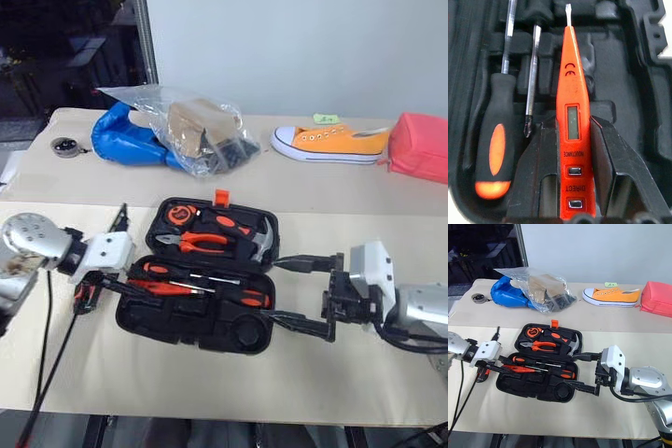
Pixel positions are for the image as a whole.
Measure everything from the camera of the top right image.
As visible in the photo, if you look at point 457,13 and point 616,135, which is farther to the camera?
point 457,13

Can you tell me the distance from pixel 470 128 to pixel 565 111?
62 millimetres

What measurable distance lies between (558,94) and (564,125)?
16 mm

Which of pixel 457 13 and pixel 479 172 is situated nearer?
pixel 479 172

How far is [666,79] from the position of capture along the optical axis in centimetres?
11.5

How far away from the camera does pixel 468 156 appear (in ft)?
0.35

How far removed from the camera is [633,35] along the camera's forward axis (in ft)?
0.45

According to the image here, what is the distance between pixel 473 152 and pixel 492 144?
1.5 cm

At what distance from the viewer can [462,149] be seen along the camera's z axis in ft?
0.35

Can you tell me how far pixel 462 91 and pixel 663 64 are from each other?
0.13 meters

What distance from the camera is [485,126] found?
10.8 cm

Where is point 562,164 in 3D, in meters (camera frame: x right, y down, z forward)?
(0.001, 0.024, 0.083)

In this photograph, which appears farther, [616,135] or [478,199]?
[478,199]

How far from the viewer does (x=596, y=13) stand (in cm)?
14.6

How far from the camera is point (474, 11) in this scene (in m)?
0.14

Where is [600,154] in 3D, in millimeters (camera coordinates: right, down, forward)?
(15, 16, 70)

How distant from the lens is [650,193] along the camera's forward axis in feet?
0.18
